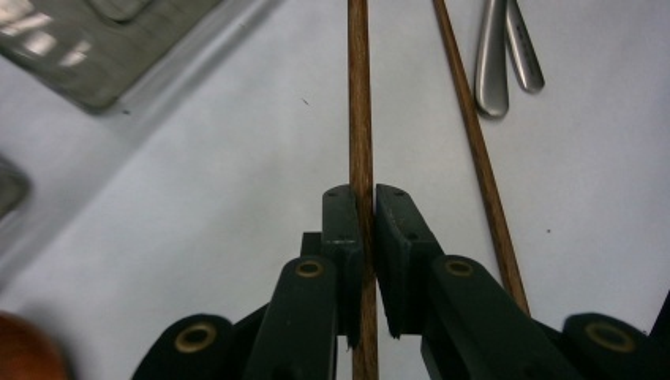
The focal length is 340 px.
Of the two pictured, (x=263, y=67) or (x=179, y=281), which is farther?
(x=263, y=67)

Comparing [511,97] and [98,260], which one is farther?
[511,97]

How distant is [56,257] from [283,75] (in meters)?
0.132

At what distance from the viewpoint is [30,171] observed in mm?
156

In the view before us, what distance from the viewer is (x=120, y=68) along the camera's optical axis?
15.3 cm

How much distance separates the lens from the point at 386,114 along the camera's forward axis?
17.4 cm

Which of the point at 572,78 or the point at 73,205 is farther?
the point at 572,78

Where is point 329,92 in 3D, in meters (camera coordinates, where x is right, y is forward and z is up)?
(-0.003, 0.174, 0.050)

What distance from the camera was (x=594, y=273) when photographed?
0.162m

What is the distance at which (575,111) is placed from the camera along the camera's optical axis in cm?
18.1

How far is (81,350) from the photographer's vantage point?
140 millimetres

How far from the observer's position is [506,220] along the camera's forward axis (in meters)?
0.165

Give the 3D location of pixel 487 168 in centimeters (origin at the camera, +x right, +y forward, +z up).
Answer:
(7.6, 16.9, 1.1)

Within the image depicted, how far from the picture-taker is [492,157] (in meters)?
0.172

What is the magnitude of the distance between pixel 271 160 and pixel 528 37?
0.155 metres

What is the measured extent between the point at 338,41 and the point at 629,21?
0.169m

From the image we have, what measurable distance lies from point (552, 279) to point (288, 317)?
15.2 centimetres

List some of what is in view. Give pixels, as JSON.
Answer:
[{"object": "brown chopstick", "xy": [361, 102]}]
